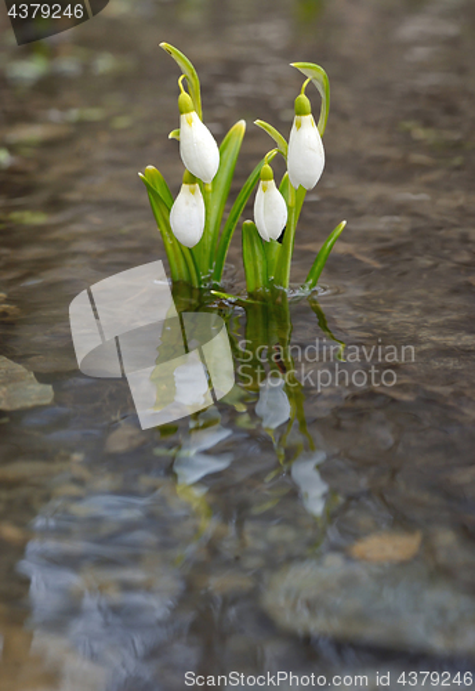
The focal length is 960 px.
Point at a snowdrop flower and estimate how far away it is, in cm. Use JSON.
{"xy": [304, 147], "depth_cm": 34.5}
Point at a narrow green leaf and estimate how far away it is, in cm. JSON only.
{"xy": [221, 190], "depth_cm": 39.6}
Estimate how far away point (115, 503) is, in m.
0.31
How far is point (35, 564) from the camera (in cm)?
29.3
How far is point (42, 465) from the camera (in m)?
0.32
